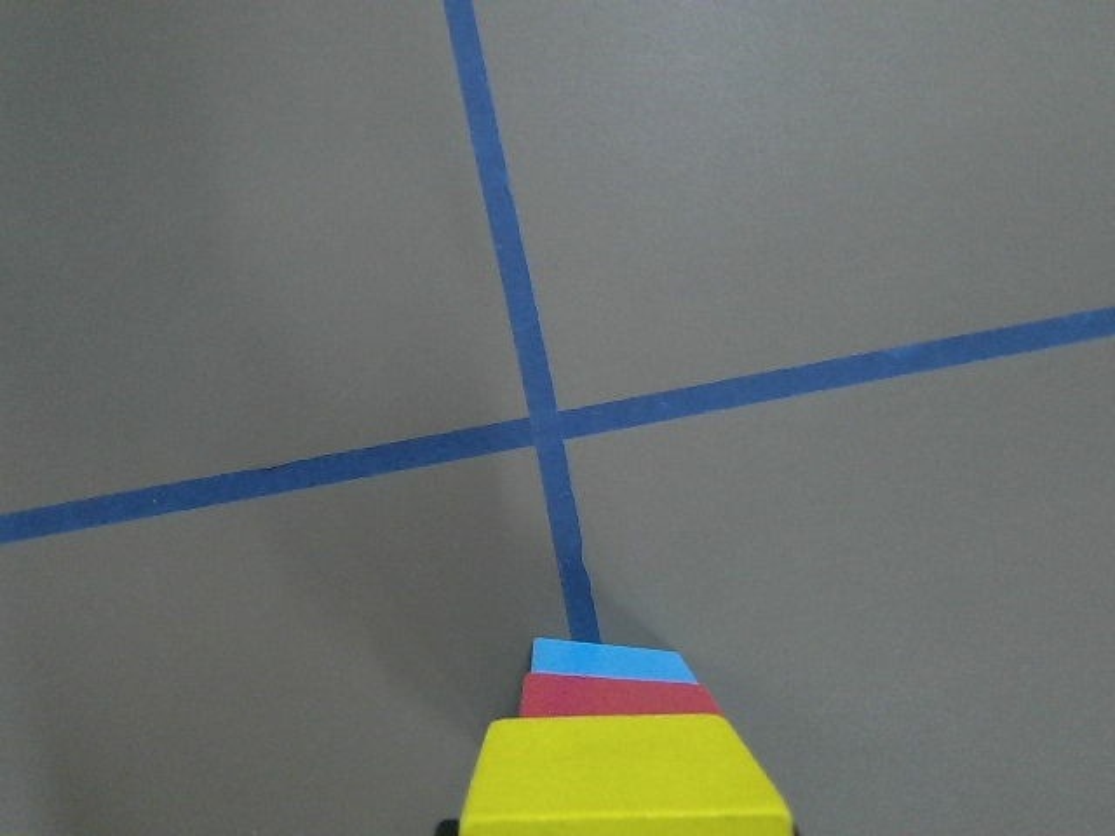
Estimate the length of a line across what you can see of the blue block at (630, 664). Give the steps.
Real size ≈ 4.8 cm
Edges: (534, 654), (688, 670)
Size in the image = sqrt((688 - 534)^2 + (670 - 654)^2) = 155 px
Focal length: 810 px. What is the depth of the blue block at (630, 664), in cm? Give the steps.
Depth = focal length * real size / size in the image = 810 * 4.8 / 155 = 25.1 cm
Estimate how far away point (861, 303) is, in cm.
28.1
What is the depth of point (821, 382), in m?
0.280
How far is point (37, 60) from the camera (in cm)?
28.3
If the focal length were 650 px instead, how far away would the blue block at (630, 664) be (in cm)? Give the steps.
Depth = focal length * real size / size in the image = 650 * 4.8 / 155 = 20.1 cm
